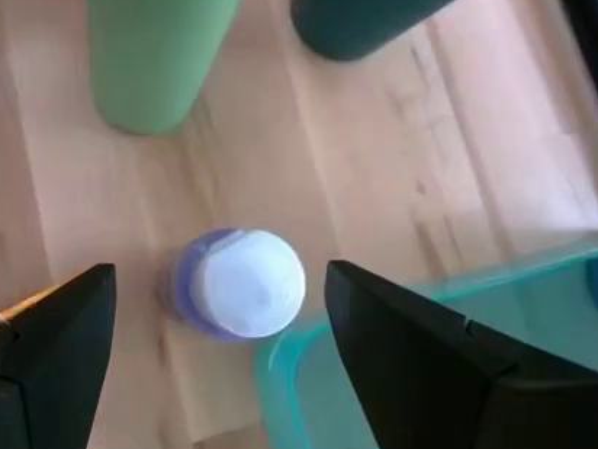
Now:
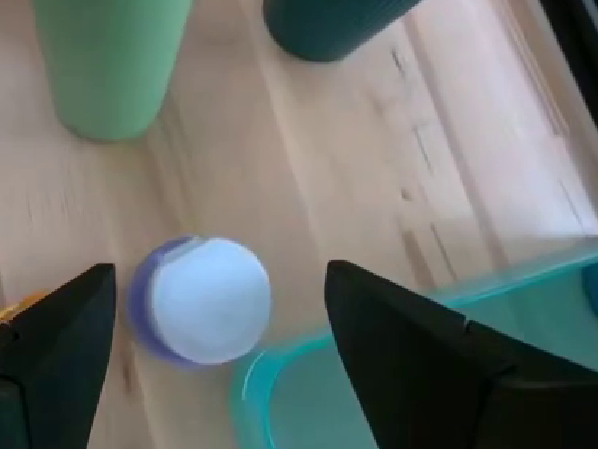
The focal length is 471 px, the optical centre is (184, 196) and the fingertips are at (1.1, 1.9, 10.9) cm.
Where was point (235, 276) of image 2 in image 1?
[275, 264]
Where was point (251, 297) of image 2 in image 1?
[288, 280]
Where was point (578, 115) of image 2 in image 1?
[590, 113]
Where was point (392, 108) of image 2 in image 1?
[411, 104]
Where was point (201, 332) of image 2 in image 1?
[245, 310]
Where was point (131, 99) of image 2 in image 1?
[170, 98]
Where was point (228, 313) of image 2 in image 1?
[267, 293]
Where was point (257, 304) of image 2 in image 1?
[293, 285]
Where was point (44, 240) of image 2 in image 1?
[86, 223]
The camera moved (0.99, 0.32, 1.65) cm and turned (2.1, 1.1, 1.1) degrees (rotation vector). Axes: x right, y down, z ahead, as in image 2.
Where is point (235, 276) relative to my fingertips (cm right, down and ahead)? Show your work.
Same point in image 1: (275, 264)
Lens distortion: small
With the camera's turn undone = (275, 264) rotated by (-2.1, -1.1, -1.1) degrees = (268, 280)
Disparity in x = 268 - 235 = 33 px
Pixels from centre = 268 - 184 = 84 px
Depth = (focal length * move right - pixels from centre * move ahead) / disparity = (471 * 0.99 - 84 * 1.65) / 33 = (466.29 - 138.6) / 33 = 327.69 / 33 = 9.9 cm
Right of the camera = (x - centre x) * depth / focal length = (235 - 184) * 9.9 / 471 = 1.1 cm
Down from the camera = (y - centre y) * depth / focal length = (276 - 196) * 9.9 / 471 = 1.7 cm
From the fingertips = (right, down, depth) - fingertips = (1.1, 1.7, 9.9) - (1.1, 1.9, 10.9) = (0.0, -0.2, -1.0) cm
Would the fingertips close on that exact spot? yes
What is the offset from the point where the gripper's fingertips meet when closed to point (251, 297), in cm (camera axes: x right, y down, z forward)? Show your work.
Same point in image 1: (288, 280)
Lens distortion: small
With the camera's turn undone = (288, 280) rotated by (-2.1, -1.1, -1.1) degrees = (281, 296)
Disparity in x = 281 - 251 = 30 px
Pixels from centre = 281 - 184 = 97 px
Depth = (focal length * move right - pixels from centre * move ahead) / disparity = (471 * 0.99 - 97 * 1.65) / 30 = (466.29 - 160.05) / 30 = 306.24 / 30 = 10.2 cm
Right of the camera = (x - centre x) * depth / focal length = (251 - 184) * 10.2 / 471 = 1.5 cm
Down from the camera = (y - centre y) * depth / focal length = (297 - 196) * 10.2 / 471 = 2.2 cm
From the fingertips = (right, down, depth) - fingertips = (1.5, 2.2, 10.2) - (1.1, 1.9, 10.9) = (0.4, 0.3, -0.7) cm
Would the fingertips close on that exact spot? yes
